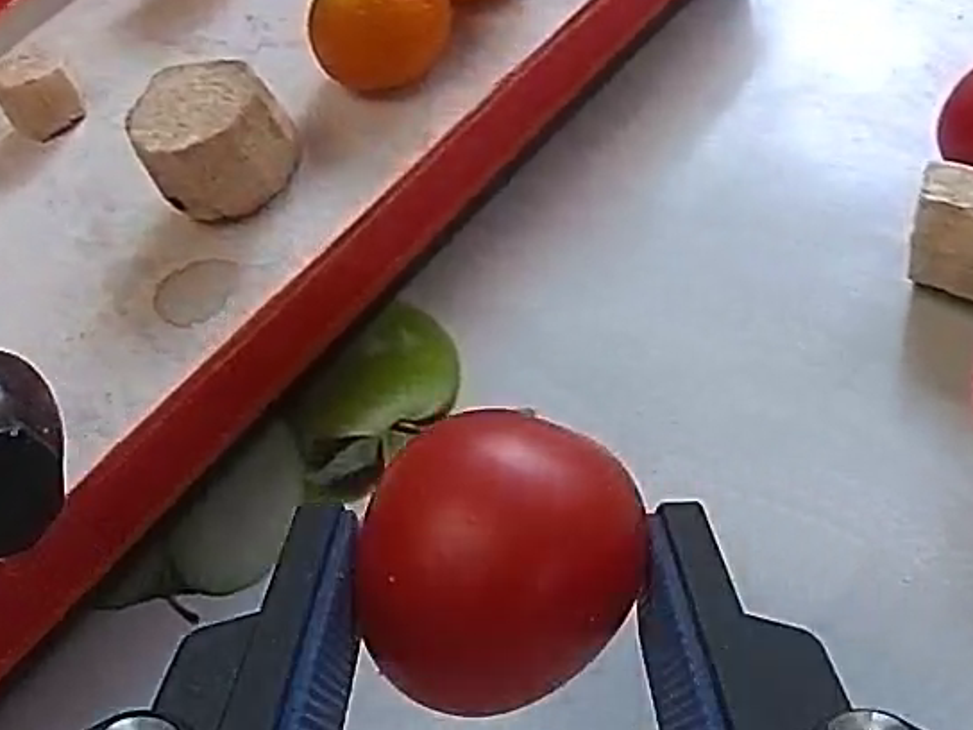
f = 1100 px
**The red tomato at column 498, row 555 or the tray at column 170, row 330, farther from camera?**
The tray

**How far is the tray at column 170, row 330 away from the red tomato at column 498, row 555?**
5.9 inches

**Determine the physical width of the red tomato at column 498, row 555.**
1.2 inches

